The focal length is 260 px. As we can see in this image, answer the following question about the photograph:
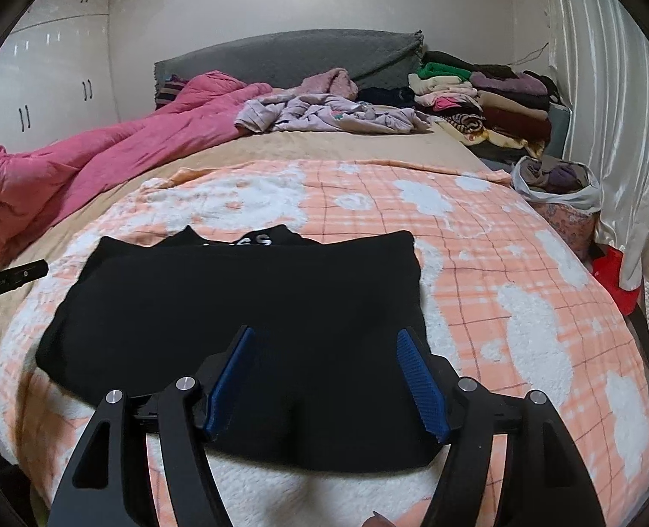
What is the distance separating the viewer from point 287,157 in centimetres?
60.9

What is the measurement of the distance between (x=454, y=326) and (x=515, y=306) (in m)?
0.088

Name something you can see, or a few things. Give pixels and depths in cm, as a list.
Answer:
- peach-and-white checked fleece blanket (500, 258): 29.3 cm

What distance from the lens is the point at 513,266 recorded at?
28.0cm

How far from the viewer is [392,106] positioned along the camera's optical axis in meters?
1.380

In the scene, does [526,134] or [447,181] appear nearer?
[447,181]

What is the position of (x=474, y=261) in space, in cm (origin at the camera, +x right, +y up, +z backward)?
(18.6, 0.3, -29.0)

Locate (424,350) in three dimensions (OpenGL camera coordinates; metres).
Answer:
(0.039, -0.034, -0.094)

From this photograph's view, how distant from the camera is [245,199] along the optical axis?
1.386 feet

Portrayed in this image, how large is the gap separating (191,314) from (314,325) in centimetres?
11.9

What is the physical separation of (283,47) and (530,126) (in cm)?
176.0

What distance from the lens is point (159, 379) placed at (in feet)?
0.535

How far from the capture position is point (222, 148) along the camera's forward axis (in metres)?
0.767

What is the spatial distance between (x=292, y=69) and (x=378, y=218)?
1.771m

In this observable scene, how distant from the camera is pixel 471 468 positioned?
0.040 metres

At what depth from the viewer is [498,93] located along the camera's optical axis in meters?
1.073

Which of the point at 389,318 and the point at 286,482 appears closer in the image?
the point at 286,482

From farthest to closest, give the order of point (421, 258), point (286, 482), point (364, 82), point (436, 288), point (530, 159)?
point (364, 82) > point (530, 159) > point (421, 258) > point (436, 288) > point (286, 482)
